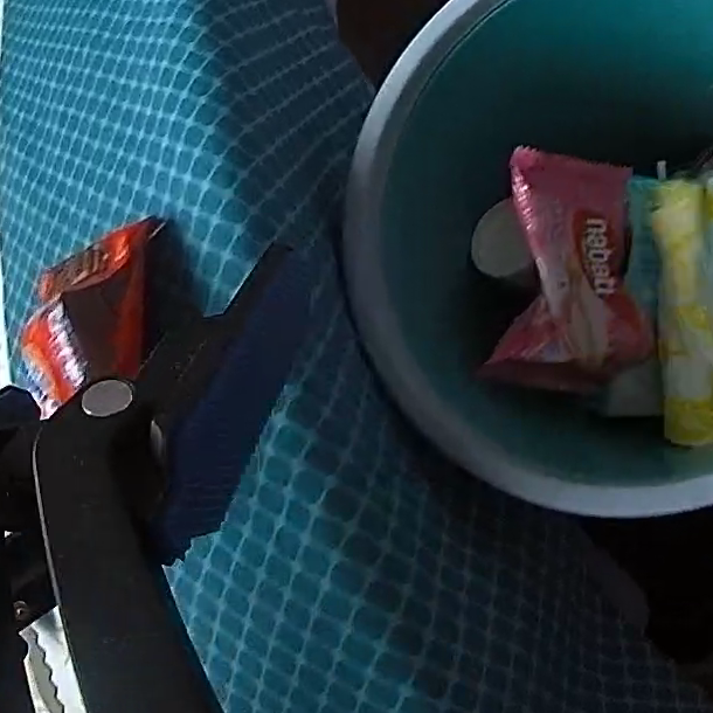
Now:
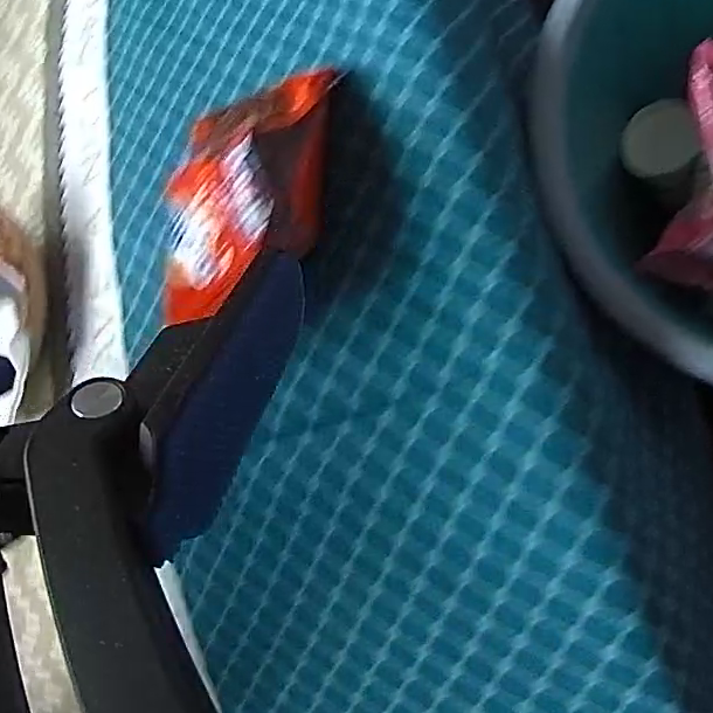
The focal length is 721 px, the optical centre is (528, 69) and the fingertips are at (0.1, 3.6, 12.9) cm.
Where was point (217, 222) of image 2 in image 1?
[52, 374]
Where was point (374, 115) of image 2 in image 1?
[187, 259]
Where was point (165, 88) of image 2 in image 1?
[39, 233]
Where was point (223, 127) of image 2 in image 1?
[64, 280]
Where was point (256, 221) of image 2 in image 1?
[75, 375]
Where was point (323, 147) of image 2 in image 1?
[144, 295]
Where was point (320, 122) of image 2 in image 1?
[140, 271]
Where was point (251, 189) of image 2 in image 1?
[70, 346]
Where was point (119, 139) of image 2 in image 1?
[10, 282]
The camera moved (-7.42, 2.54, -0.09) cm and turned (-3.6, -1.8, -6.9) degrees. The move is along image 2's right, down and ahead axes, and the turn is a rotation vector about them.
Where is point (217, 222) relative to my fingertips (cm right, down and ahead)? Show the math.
Same point in image 1: (52, 374)
Lens distortion: too large to triangulate
Estimated depth ≈ 21.1 cm
Right of the camera ≈ -9.9 cm
Down from the camera ≈ 4.9 cm
From the fingertips = (right, down, depth) - fingertips = (-9.9, 4.9, 21.1) - (0.1, 3.6, 12.9) = (-10.0, 1.3, 8.2) cm
Would the fingertips close on that exact spot? no
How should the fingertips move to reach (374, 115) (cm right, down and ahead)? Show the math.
Same point in image 1: (187, 259)
Lens distortion: too large to triangulate
Estimated depth ≈ 25.7 cm
Right of the camera = (x - centre x) · depth / focal length = (374 - 528) · 25.7 / 721 = -5.5 cm
Down from the camera = (y - centre y) · depth / focal length = (115 - 69) · 25.7 / 721 = 1.6 cm
From the fingertips = (right, down, depth) - fingertips = (-5.5, 1.6, 25.7) - (0.1, 3.6, 12.9) = (-5.6, -2.0, 12.8) cm
Would the fingertips close on that exact spot? no
